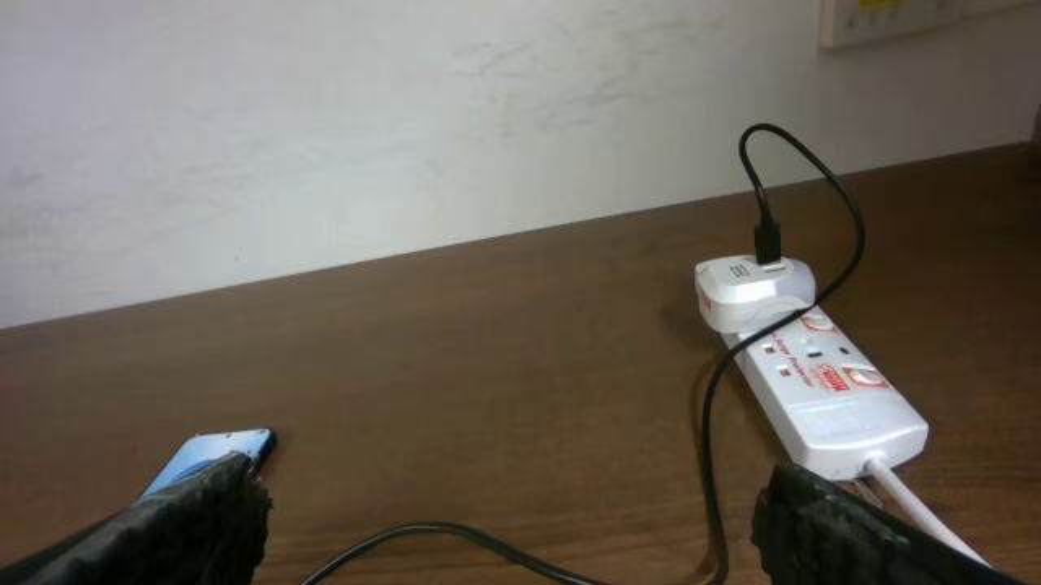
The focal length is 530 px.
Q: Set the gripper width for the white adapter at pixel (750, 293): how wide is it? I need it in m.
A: 0.049 m.
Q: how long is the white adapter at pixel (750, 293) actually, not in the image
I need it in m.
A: 0.071 m.
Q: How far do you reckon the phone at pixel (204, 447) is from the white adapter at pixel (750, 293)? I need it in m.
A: 0.393 m.
